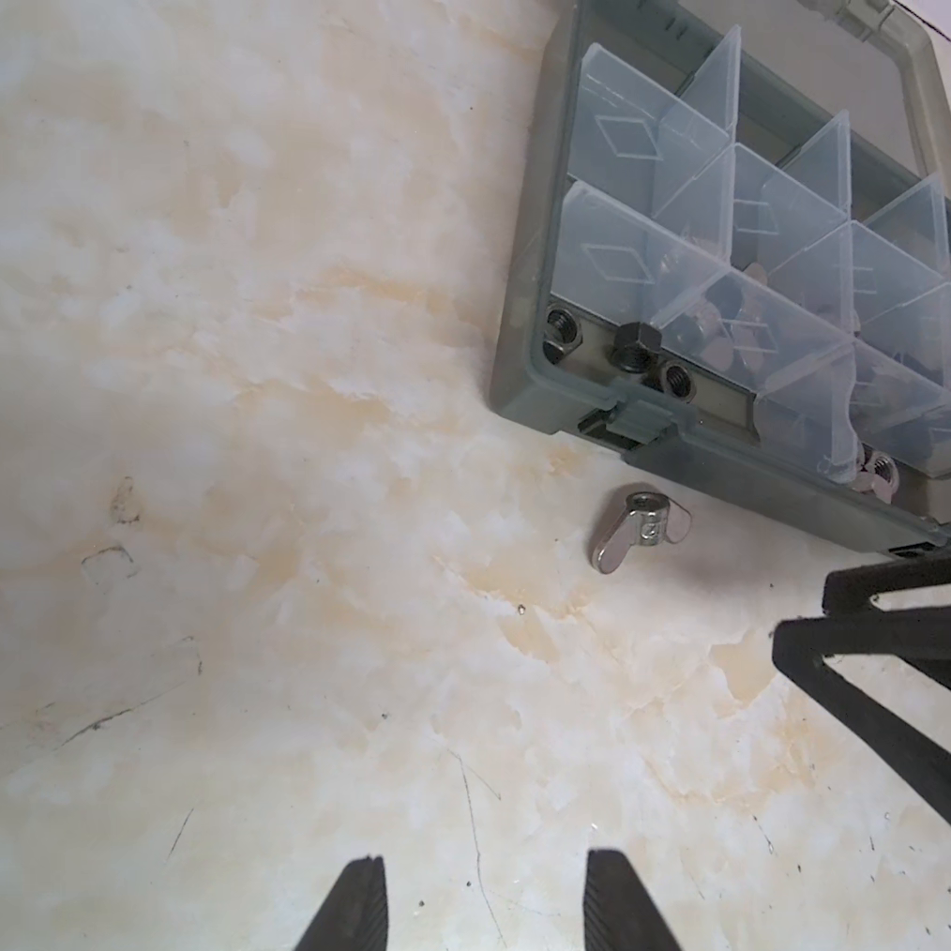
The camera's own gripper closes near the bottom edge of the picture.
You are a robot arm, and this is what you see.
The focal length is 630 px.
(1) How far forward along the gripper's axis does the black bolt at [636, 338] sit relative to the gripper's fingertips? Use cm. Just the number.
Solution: 21.6
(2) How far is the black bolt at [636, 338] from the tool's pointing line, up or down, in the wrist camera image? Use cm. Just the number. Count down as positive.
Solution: -4.1
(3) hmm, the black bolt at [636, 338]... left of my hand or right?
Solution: right
